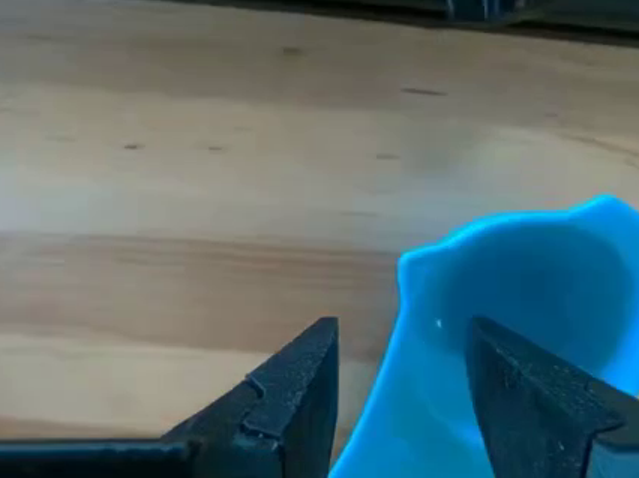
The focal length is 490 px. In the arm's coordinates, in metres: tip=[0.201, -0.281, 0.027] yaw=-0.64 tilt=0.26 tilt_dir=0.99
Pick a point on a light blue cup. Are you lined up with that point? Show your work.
Light blue cup: pixel (542, 294)
Spot straight below the gripper: (405, 325)
Gap right in the picture: about 0.035 m
Gap up in the picture: about 0.007 m
Picture right, in the arm's axes = (cos(yaw), sin(yaw)) = (cos(-0.64), sin(-0.64)) = (0.802, -0.597)
Picture up, in the arm's axes = (-sin(yaw), cos(yaw)) = (0.597, 0.802)
Move = gap right * picture right + gap up * picture up = 0.035 * (0.802, -0.597) + 0.007 * (0.597, 0.802) = (0.032, -0.015) m
Target = tip + move = (0.201, -0.281) + (0.032, -0.015) = (0.233, -0.296) m
Distance to move = sqrt(0.032^2 + (-0.015)^2) = 0.035 m
Lined up (within 0.02 m)? 0.035 >= 0.02, so no
